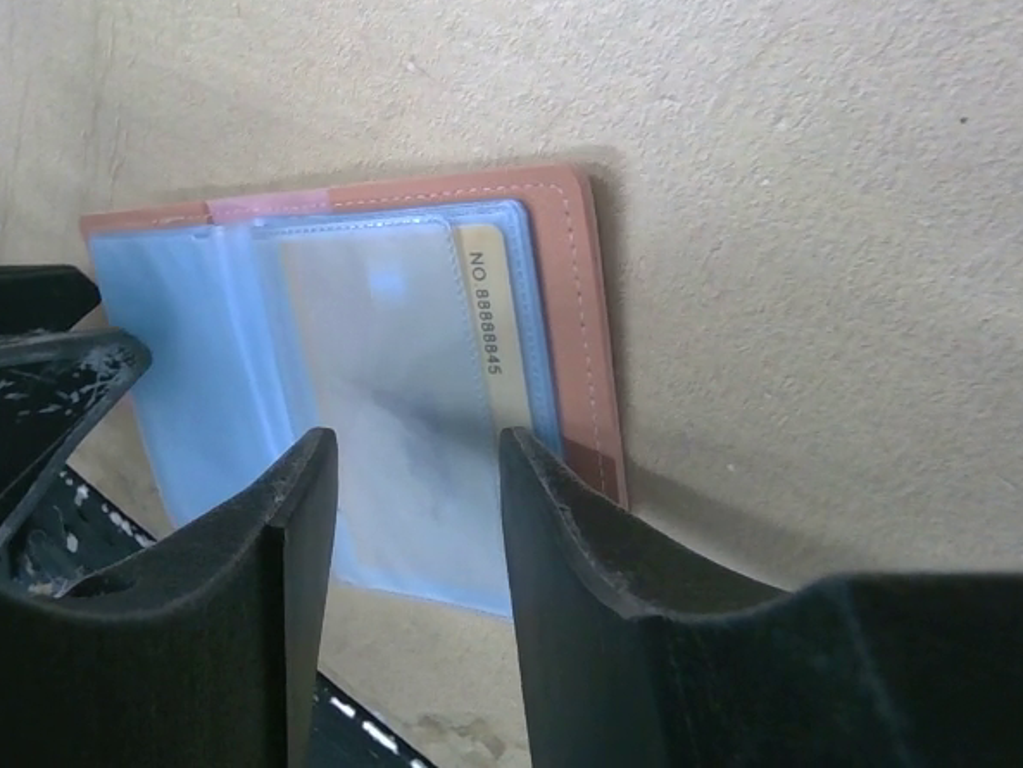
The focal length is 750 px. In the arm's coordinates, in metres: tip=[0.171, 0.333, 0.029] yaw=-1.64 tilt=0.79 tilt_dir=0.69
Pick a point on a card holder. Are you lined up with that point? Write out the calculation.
Card holder: pixel (297, 318)
Where the gripper would land if lowered straight down: (459, 416)
Gap right in the image ≈ -0.044 m
Gap up in the image ≈ 0.015 m
Image right, in the arm's axes = (cos(yaw), sin(yaw)) = (cos(-1.64), sin(-1.64)) = (-0.069, -0.998)
Image up, in the arm's axes = (-sin(yaw), cos(yaw)) = (0.998, -0.069)
Move = gap right × image right + gap up × image up = -0.044 × (-0.069, -0.998) + 0.015 × (0.998, -0.069) = (0.018, 0.043) m
New position = tip + move = (0.171, 0.333) + (0.018, 0.043) = (0.189, 0.376) m
Length of the move = √(0.018² + 0.043²) = 0.047 m
Lined up (within 0.02 m)? 0.047 ≥ 0.02, so no
